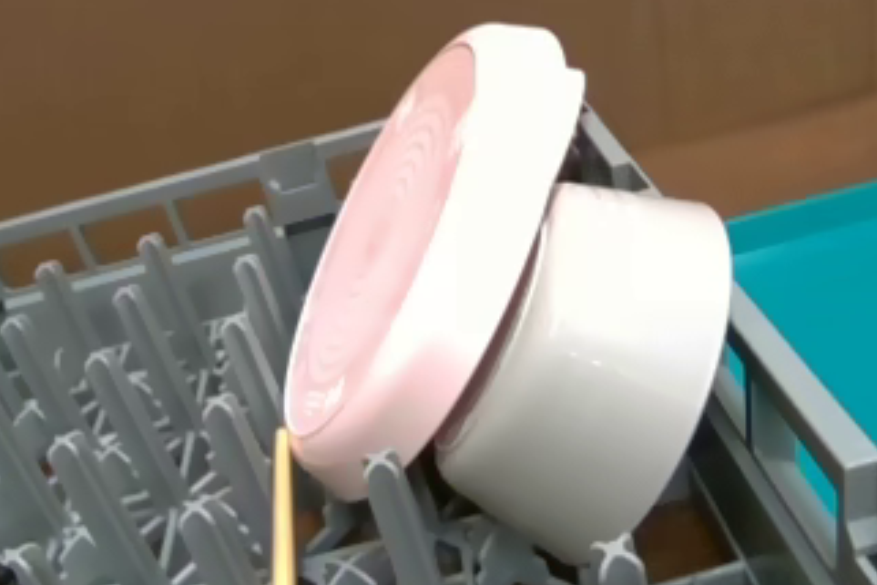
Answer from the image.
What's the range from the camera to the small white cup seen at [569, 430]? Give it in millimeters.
About 228 millimeters from the camera.
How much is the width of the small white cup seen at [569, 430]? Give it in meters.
0.055 meters wide.
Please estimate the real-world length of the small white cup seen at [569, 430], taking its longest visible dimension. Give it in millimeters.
Estimated 105 millimeters.
